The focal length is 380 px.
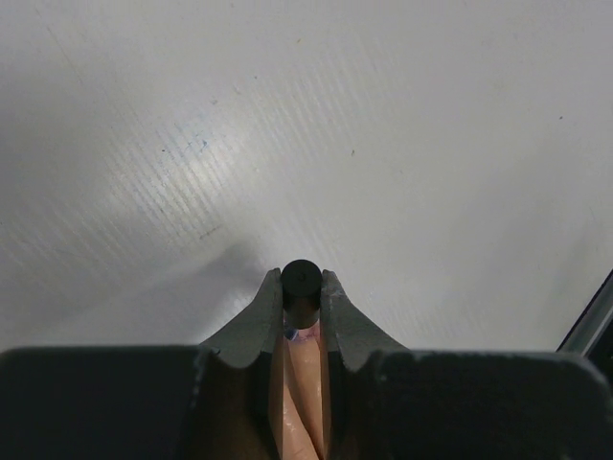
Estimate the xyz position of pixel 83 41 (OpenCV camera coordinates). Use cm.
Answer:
(-7.9, -6.8, 13.1)

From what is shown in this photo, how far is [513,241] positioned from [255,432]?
27.2cm

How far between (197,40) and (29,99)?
64mm

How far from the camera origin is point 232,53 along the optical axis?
6.22 inches

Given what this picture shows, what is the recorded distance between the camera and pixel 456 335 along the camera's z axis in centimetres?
25.7

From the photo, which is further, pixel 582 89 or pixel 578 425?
pixel 582 89

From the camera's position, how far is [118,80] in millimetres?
138

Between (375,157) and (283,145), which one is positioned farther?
(375,157)

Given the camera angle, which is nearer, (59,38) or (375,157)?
(59,38)

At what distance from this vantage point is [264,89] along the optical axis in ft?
0.55

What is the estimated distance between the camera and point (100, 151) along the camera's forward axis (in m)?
0.14

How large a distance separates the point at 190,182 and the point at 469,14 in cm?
20.3

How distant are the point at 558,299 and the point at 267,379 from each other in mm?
345

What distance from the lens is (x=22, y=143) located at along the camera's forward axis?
12.5 centimetres

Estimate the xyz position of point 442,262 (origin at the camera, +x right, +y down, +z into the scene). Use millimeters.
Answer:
(86, 17, 241)

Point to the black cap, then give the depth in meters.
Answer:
(302, 278), 0.132 meters

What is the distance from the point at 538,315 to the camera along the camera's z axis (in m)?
0.31

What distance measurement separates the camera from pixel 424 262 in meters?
0.23
